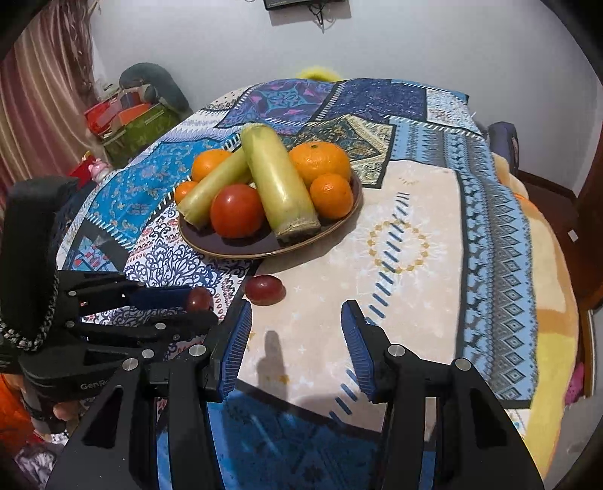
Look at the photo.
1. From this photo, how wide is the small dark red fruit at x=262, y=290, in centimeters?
3.0 cm
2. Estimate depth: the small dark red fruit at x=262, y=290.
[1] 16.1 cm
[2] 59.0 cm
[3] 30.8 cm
1
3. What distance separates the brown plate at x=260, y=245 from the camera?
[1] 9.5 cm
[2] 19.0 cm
2
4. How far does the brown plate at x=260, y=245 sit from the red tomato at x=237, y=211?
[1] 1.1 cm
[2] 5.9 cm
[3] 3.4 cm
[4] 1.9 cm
3
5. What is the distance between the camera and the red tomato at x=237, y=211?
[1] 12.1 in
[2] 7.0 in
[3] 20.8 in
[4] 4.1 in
2
